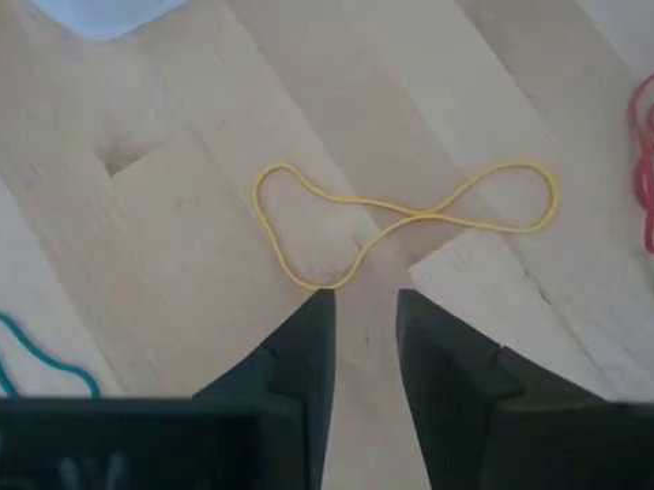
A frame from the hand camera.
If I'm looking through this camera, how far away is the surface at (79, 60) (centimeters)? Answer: 21.5 cm
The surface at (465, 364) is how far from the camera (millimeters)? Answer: 70 mm
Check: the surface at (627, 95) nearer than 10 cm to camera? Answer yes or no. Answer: no
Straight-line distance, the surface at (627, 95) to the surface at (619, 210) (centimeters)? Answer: 5.4 cm
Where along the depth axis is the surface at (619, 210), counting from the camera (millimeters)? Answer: 202 mm
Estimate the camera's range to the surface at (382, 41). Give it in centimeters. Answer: 21.2 cm
